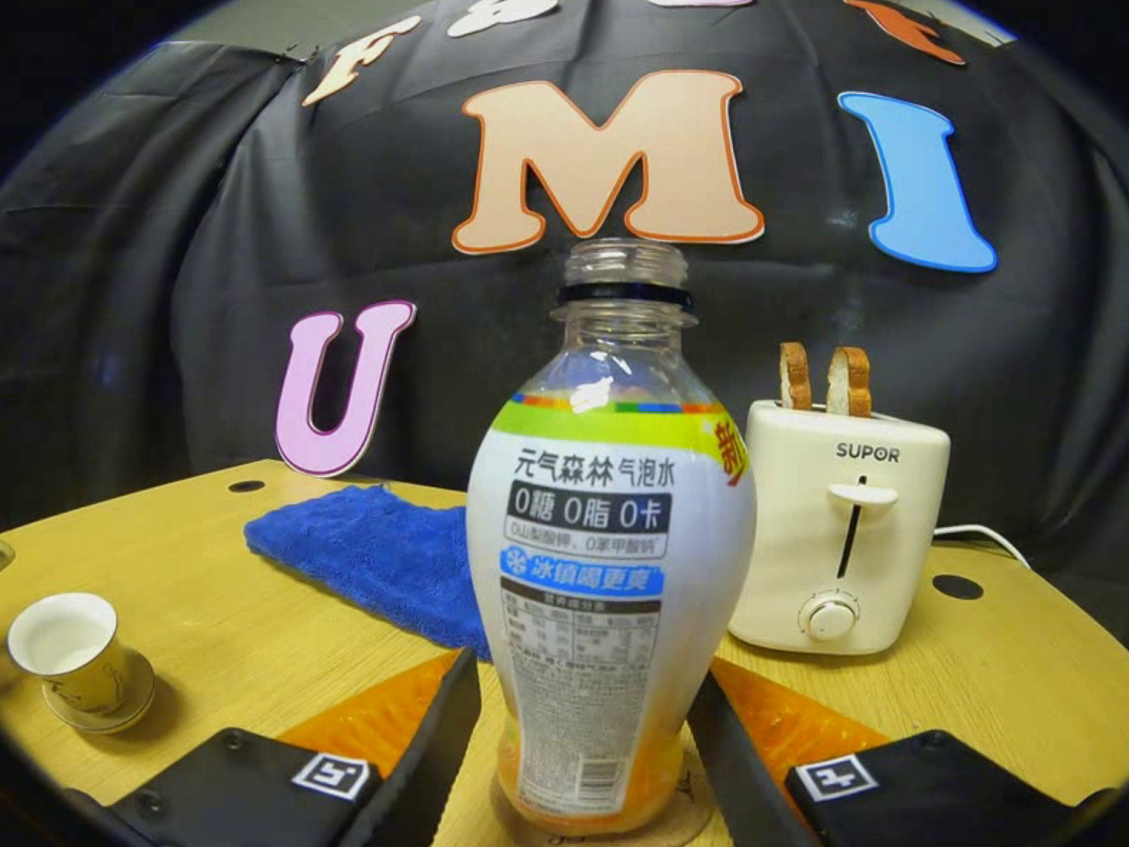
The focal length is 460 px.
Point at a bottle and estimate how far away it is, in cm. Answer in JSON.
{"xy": [613, 492], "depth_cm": 7.5}
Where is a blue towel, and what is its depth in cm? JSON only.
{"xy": [372, 544], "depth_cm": 32.5}
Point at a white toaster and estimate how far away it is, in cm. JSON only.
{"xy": [849, 470], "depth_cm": 21.9}
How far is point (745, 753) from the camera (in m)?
0.081
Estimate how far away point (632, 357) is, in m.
0.086
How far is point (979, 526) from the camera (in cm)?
39.7
